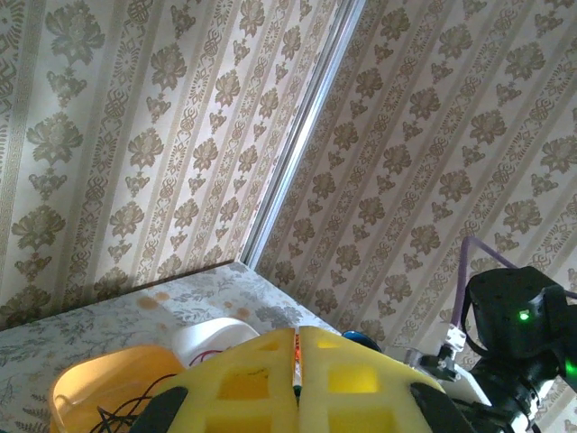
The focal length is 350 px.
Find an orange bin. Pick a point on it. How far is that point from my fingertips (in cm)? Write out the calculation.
Where the fingertips would meet: at (298, 345), depth ≈ 9.4 cm
Orange bin: at (114, 378), depth ≈ 47.9 cm
Forward = object depth - fingertip depth = 47.9 - 9.4 = 38.5 cm
Right of the fingertips ≈ -24.5 cm
Down from the fingertips ≈ 18.8 cm
Distance = √(forward² + right² + down²) = √(38.5² + (-24.5)² + 18.8²) = 49.4 cm
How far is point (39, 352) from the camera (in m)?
0.500
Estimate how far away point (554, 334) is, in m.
0.305
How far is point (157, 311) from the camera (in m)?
0.672
